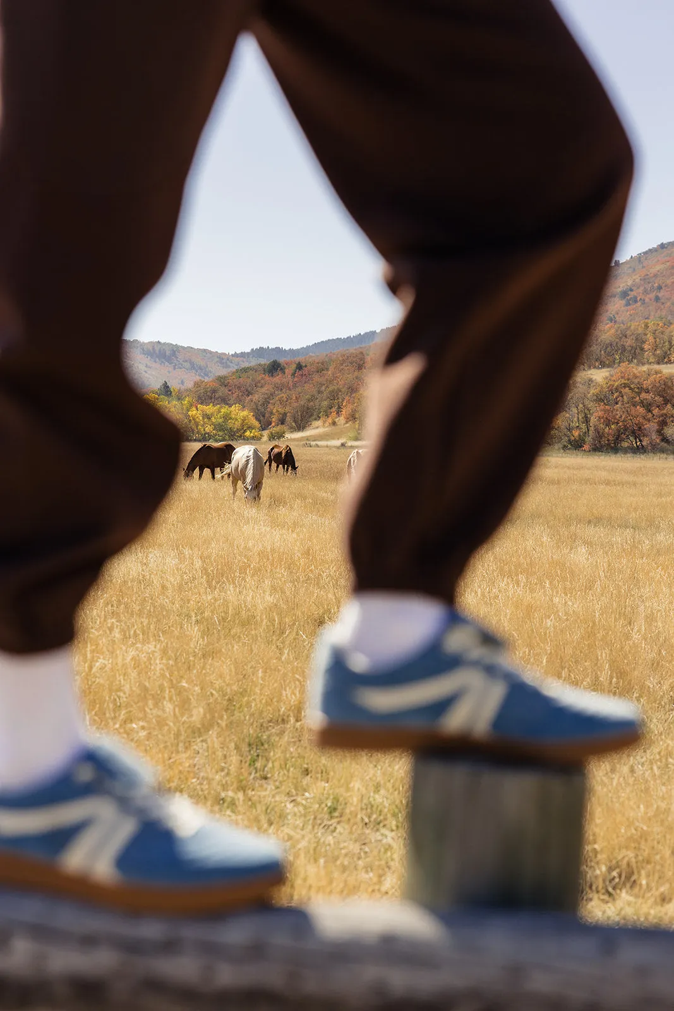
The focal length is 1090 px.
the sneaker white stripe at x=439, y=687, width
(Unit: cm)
Somewhere near 4.5 centimetres.
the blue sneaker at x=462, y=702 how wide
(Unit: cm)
roughly 10.9 centimetres
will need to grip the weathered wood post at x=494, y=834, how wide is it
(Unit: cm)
14.8 centimetres, roughly.
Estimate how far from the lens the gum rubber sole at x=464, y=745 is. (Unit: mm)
Somewhere near 949 millimetres.
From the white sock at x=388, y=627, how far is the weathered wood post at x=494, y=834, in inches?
That's roughly 7.9 inches.
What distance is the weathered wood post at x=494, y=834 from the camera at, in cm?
Around 93.1 centimetres.
